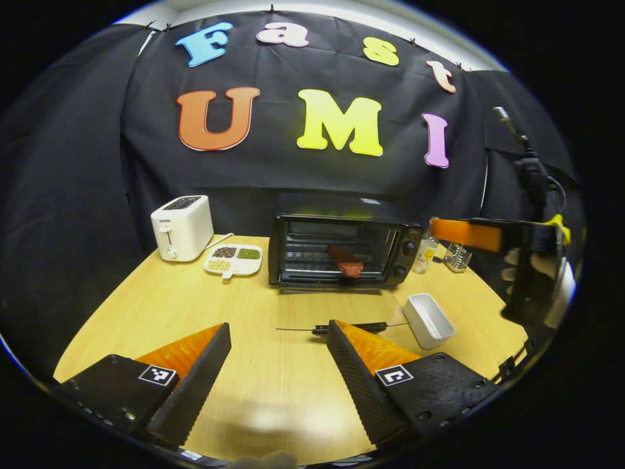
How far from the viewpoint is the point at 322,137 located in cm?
65.9

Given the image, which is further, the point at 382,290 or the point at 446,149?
the point at 446,149

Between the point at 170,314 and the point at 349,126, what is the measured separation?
0.830 meters

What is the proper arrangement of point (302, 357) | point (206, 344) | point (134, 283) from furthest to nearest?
1. point (134, 283)
2. point (302, 357)
3. point (206, 344)

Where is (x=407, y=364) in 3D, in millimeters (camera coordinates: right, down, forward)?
(49, 69, 74)

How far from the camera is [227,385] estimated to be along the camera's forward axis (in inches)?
8.20

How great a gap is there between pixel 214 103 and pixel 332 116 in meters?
0.422

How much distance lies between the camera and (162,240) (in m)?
0.438

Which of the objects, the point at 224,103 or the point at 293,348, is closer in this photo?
the point at 293,348

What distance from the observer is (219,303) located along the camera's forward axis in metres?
0.376

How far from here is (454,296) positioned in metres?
0.462

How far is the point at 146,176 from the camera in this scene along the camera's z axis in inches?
21.94

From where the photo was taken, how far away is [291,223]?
1.340 feet

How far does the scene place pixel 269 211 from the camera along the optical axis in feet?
2.316

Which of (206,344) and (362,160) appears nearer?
(206,344)

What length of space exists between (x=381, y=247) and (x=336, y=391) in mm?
378

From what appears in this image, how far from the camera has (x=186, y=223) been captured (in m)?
0.446

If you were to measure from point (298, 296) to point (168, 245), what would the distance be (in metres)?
0.365

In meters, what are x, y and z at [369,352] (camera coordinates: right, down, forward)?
(0.036, 0.076, 0.098)

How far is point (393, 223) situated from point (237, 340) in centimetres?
39.0

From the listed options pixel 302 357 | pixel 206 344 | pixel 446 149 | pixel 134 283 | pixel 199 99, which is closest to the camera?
pixel 206 344

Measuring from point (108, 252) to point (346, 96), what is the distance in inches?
43.49

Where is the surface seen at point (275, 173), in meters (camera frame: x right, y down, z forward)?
(-0.121, -0.234, 0.666)
